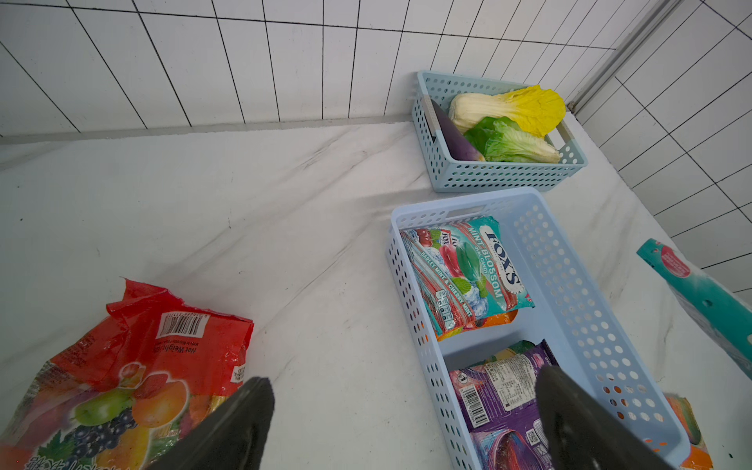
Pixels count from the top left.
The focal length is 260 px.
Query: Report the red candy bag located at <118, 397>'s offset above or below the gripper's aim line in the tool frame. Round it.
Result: 4 inches down
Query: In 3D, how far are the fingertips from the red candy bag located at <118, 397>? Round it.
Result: 10 inches
